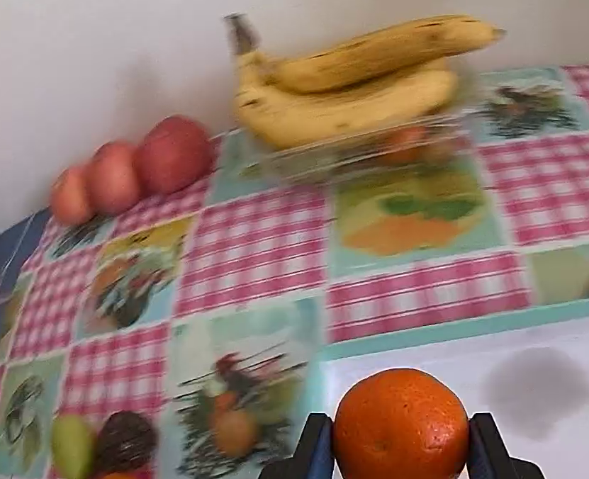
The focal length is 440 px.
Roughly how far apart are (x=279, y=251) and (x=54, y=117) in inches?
15.63

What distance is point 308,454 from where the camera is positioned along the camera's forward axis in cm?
8.9

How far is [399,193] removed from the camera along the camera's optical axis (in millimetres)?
319

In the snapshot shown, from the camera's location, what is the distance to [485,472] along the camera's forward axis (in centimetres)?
7.7

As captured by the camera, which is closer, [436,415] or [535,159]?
[436,415]

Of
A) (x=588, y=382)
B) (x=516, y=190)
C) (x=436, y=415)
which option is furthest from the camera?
(x=516, y=190)

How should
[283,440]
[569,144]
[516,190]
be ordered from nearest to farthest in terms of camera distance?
[283,440] < [516,190] < [569,144]

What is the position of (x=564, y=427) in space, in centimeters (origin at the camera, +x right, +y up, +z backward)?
(13.0, -9.0, -16.8)

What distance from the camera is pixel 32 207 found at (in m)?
0.601

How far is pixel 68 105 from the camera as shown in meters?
0.485

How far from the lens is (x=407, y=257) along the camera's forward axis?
27.0 centimetres

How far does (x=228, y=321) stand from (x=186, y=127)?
0.222m

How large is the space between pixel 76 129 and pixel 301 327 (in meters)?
0.429

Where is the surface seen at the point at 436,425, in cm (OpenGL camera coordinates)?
(3.3, -4.4, -9.2)

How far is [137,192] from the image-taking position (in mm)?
461

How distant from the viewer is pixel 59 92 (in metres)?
0.471

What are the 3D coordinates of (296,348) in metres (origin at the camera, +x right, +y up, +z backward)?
(0.000, -0.067, -0.263)

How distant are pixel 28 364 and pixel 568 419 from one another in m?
0.456

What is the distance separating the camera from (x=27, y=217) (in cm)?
61.3

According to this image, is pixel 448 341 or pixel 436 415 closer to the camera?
pixel 436 415

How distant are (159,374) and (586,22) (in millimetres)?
514

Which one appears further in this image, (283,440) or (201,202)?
(201,202)

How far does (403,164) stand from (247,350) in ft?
0.611
